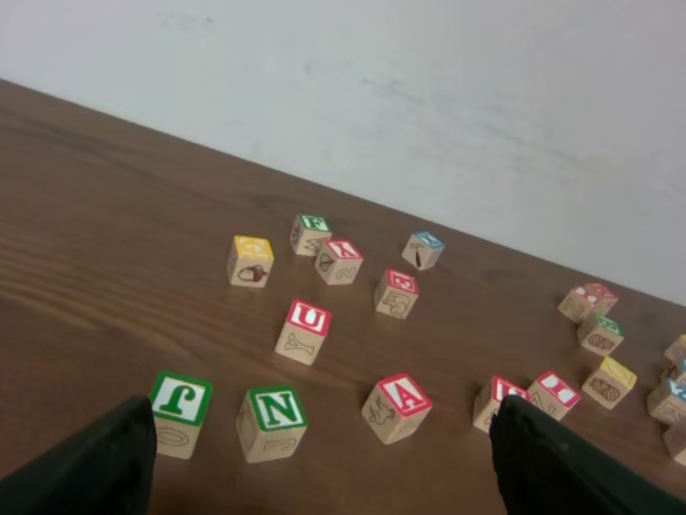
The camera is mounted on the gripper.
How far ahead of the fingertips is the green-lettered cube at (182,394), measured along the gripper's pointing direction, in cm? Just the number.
12.2
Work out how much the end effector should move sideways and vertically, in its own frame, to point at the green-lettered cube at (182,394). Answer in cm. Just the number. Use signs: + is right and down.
(-7.4, 10.5)
